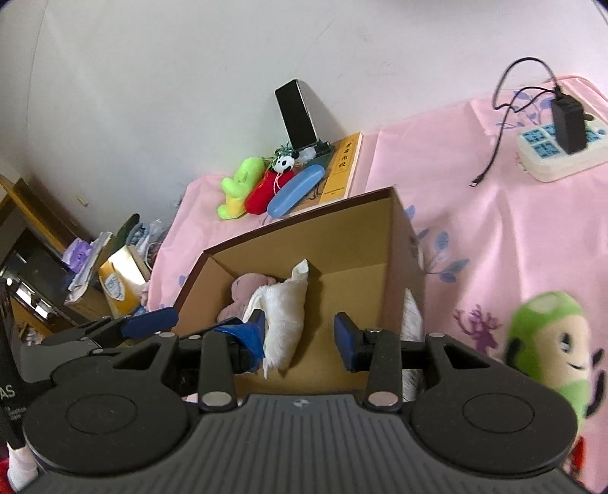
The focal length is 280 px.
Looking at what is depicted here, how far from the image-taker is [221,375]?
0.064 meters

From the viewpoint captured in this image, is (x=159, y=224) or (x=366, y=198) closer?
(x=366, y=198)

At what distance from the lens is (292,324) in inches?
13.14

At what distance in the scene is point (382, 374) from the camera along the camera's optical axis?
0.065 metres

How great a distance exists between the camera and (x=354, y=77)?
0.539m

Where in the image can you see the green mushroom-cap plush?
[547, 342]

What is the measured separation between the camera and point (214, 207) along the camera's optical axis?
2.731 ft

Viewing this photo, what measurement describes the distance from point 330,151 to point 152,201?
88.8 cm

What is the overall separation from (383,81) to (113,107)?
2.981 ft

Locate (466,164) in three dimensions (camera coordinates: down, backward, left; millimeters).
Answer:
(-132, -381, -257)

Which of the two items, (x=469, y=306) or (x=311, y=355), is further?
(x=311, y=355)

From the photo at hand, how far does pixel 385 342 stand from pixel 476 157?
422 mm

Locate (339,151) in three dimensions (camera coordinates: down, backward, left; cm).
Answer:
(-22.9, -64.4, -8.7)

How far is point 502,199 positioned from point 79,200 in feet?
6.745

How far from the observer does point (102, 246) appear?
1038mm

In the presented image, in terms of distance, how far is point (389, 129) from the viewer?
1.943 feet

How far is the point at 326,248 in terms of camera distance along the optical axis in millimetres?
370

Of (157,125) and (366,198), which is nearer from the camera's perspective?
(366,198)
